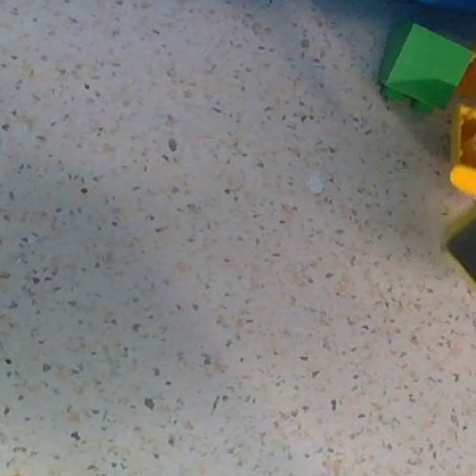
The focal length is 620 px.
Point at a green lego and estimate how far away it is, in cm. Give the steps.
Location: (424, 64)
Endpoints: (385, 52), (455, 87)
Size in pixels = √((455 − 385)² + (87 − 52)²) = 78 px
Real size ≈ 3.6 cm
Depth = focal length × real size ÷ size in pixels = 620 × 3.6 ÷ 78 = 28.6 cm
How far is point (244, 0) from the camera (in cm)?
28.5
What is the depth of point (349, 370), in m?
0.26
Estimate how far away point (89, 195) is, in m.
0.24
